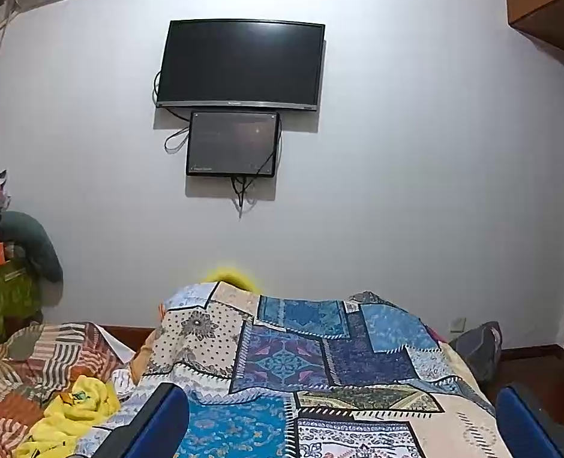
> Which has the lower depth value, the point at column 318, row 372 or the point at column 340, row 205?
The point at column 318, row 372.
> Tell me how far into the scene the point at column 410, row 102 sits, measured from the camera. Measure in feet. Round it.
5 ft.
> Taking 3 ft as the threshold, is the point at column 456, row 181 beyond it from the camera?
Yes.
> Where along the depth axis is the point at column 539, row 36, counting from the camera, in feet? Round it.
5 ft.
> What's the depth to the point at column 466, row 309, in feet? Round it.
6 ft.
